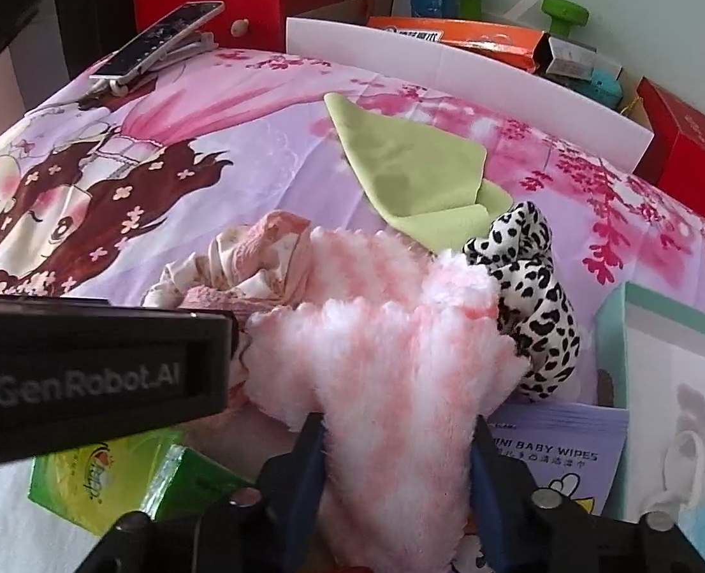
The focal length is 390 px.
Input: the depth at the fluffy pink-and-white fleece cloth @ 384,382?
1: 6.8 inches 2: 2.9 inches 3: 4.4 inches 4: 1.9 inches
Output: 3
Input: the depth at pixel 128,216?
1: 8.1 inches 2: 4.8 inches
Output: 1
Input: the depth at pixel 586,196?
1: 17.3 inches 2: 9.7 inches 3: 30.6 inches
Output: 2
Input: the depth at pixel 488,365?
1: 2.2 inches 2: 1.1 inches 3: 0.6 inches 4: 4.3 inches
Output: 4
